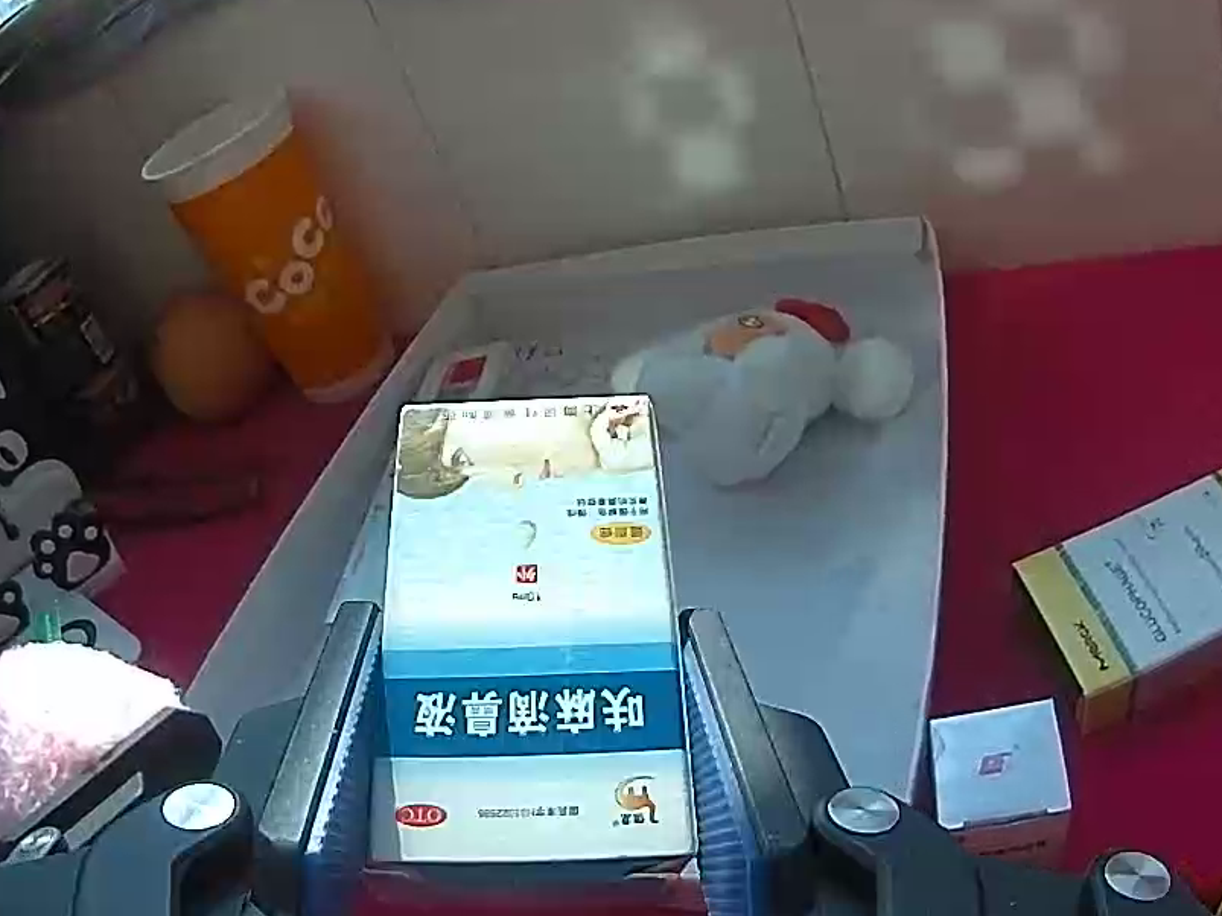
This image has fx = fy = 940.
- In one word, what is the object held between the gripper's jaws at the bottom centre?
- Box
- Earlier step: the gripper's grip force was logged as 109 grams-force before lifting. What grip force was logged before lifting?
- 109 grams-force
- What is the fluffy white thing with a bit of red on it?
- It is a soft plush toy.
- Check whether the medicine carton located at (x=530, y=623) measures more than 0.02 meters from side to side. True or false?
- true
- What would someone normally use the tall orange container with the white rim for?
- Holding a drink
